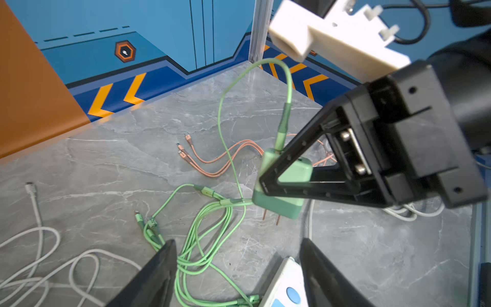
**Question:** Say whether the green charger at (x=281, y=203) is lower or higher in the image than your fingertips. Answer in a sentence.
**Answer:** The green charger at (x=281, y=203) is higher in the image.

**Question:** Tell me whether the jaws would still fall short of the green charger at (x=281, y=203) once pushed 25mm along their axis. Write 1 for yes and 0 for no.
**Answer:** 1

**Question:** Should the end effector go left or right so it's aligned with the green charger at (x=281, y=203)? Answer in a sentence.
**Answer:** To center on the green charger at (x=281, y=203), the arm must translate right.

